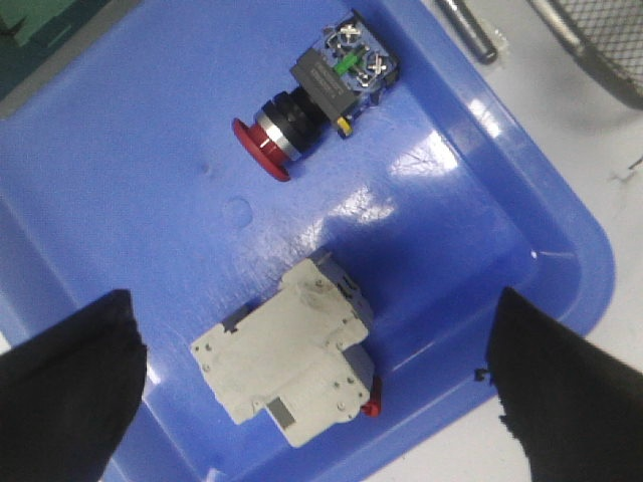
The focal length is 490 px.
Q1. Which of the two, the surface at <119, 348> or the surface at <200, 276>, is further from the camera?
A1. the surface at <200, 276>

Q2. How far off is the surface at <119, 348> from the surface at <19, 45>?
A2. roughly 221 mm

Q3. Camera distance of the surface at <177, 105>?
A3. roughly 262 mm

